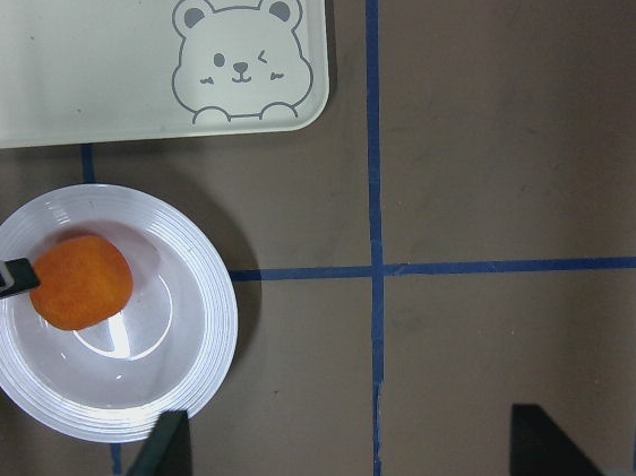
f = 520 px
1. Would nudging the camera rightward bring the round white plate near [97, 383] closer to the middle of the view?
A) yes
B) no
B
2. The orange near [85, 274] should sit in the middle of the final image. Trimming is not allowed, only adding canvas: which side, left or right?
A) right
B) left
B
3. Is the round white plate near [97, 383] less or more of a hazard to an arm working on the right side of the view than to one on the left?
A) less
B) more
A
